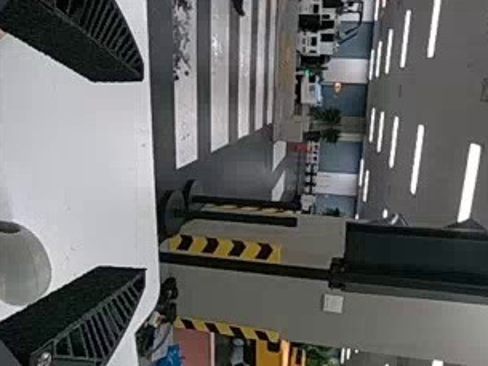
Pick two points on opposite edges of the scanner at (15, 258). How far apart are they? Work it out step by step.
Physical size ≈ 7.0 cm
Edge pixels: (13, 306), (17, 224)
Apparent size = √((17 − 13)² + (306 − 224)²) = 82 px
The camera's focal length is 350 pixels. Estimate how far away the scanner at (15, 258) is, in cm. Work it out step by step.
Distance = focal length × physical size / apparent size = 350 × 7.0 / 82 = 29.9 cm
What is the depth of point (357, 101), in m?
13.973
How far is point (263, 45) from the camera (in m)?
5.061
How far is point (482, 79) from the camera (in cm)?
379.3
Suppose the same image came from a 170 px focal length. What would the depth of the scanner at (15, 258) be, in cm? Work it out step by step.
Distance = focal length × physical size / apparent size = 170 × 7.0 / 82 = 14.5 cm
